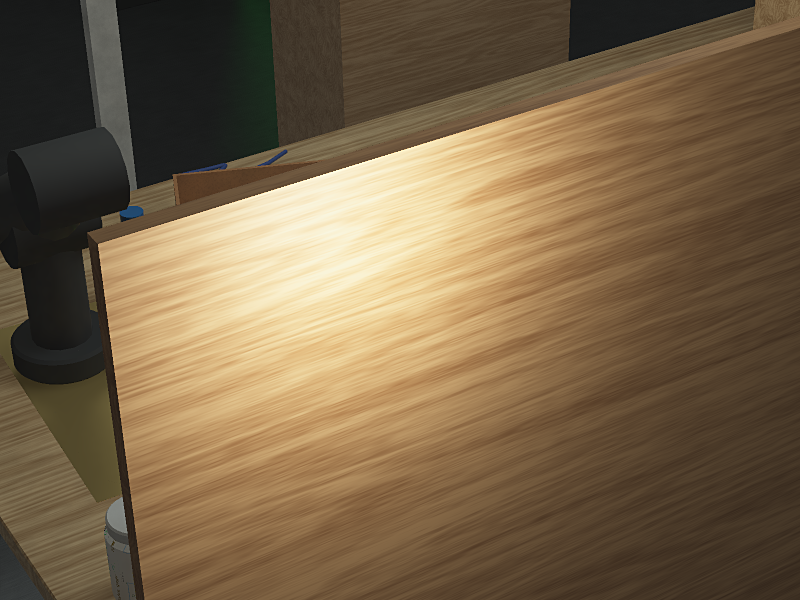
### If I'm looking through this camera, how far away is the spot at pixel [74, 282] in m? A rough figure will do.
Somewhere near 2.1 m.

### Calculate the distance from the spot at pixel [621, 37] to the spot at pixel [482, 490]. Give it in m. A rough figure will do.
Just about 3.3 m.

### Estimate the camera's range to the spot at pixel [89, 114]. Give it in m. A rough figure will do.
Estimated at 4.4 m.

